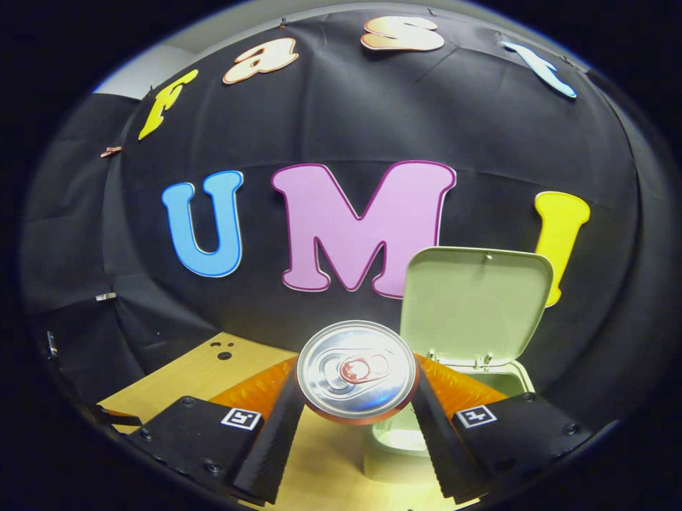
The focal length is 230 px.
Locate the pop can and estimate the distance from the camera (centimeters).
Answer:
(356,370), 9.3 centimeters

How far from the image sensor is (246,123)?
0.403 metres

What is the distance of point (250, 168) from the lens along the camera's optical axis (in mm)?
439

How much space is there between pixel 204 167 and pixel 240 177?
13.4cm

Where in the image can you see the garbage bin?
(391, 443)

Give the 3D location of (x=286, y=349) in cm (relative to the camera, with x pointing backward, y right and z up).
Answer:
(-70.6, -18.9, -36.1)

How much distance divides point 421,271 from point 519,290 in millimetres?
130

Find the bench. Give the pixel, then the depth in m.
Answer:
(184, 389), 0.453 m

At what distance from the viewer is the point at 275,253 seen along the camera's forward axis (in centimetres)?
50.0

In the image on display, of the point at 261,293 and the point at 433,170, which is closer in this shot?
the point at 433,170

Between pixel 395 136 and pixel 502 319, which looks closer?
pixel 502 319

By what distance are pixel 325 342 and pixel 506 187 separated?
1.363 ft

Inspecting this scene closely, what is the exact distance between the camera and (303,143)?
394mm

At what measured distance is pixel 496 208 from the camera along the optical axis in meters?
0.335

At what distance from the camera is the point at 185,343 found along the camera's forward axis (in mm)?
744

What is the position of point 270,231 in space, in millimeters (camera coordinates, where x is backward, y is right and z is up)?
(-482, -155, 61)

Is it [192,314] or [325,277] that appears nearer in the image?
[325,277]

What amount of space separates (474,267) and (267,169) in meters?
0.426

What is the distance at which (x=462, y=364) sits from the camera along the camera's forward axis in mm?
254

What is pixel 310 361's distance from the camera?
3.90 inches
